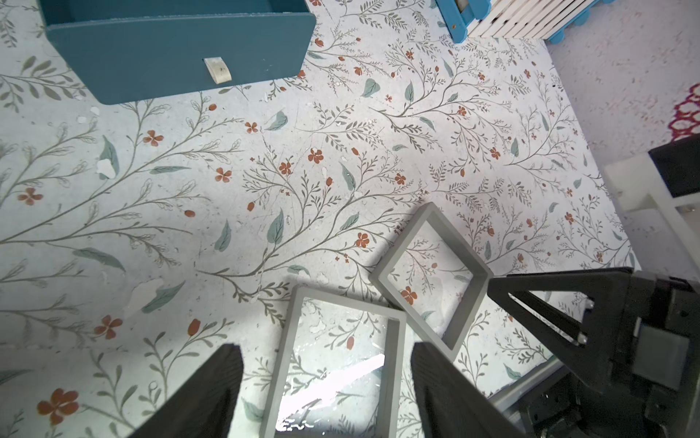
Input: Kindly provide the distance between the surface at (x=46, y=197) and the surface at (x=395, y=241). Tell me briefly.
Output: Straight-line distance, the surface at (x=46, y=197) to the surface at (x=395, y=241): 293mm.
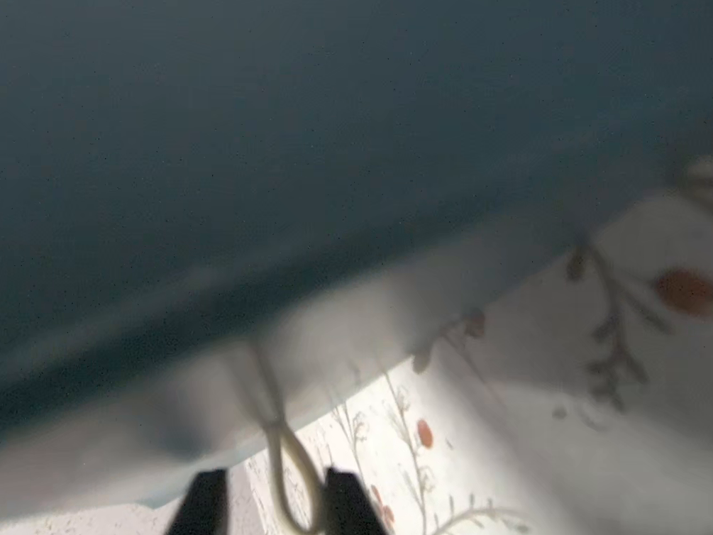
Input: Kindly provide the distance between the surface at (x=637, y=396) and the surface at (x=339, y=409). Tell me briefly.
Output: Straight-line distance, the surface at (x=637, y=396) to the surface at (x=339, y=409): 119mm.
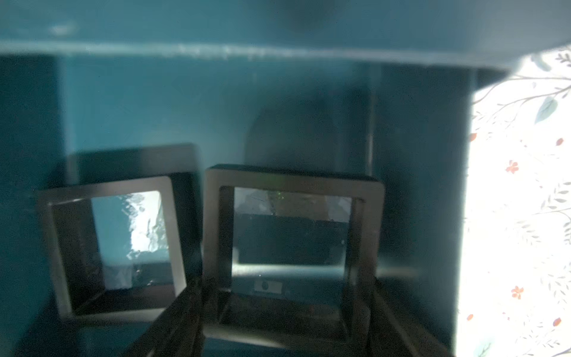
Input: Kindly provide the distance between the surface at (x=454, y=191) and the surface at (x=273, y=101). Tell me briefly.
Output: Straight-line distance, the surface at (x=454, y=191) to the surface at (x=273, y=101): 89mm.
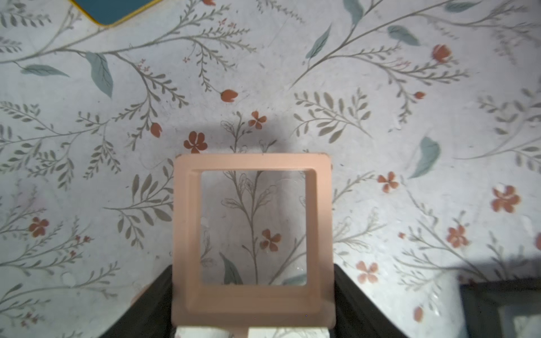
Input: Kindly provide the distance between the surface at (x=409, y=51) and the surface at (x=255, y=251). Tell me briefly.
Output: Straight-line distance, the surface at (x=409, y=51) to the surface at (x=255, y=251): 155mm.
